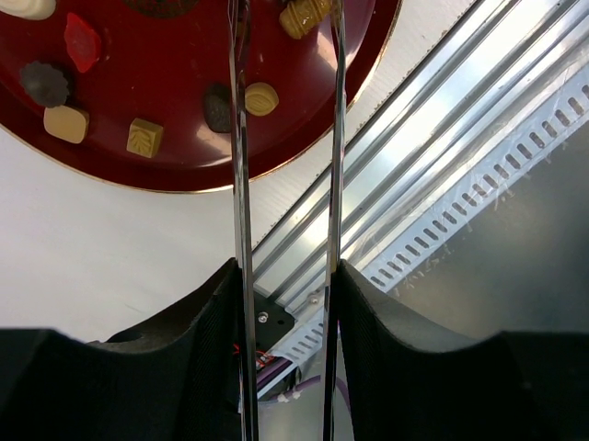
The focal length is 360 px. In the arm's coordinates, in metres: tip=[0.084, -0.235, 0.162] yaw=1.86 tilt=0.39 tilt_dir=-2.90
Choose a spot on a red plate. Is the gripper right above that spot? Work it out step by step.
Red plate: pixel (158, 64)
Spot straight below the gripper: (285, 166)
Gap right in the picture ~ -0.086 m
Gap up in the picture ~ 0.066 m
Picture right, in the arm's axes = (cos(yaw), sin(yaw)) = (cos(1.86), sin(1.86)) = (-0.285, 0.958)
Picture up, in the arm's axes = (-sin(yaw), cos(yaw)) = (-0.958, -0.285)
Move = gap right * picture right + gap up * picture up = -0.086 * (-0.285, 0.958) + 0.066 * (-0.958, -0.285) = (-0.039, -0.101) m
Target = tip + move = (0.084, -0.235) + (-0.039, -0.101) = (0.045, -0.336) m
Distance to move = sqrt((-0.039)**2 + (-0.101)**2) = 0.108 m
Lined up (within 0.02 m)? 0.108 >= 0.02, so no
